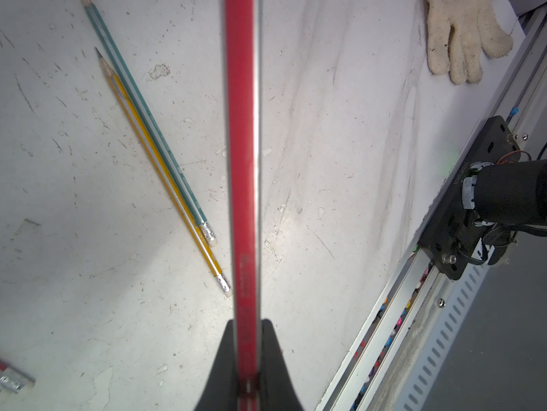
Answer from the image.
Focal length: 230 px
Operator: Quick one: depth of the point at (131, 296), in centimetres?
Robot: 15.5
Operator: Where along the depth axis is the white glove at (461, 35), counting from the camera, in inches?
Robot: 11.3
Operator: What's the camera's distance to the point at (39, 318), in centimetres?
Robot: 13.3
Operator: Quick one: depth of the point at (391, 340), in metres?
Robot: 0.266
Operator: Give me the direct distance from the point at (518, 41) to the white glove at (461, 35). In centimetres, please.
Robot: 14.1
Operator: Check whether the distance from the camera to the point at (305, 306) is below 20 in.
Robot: yep
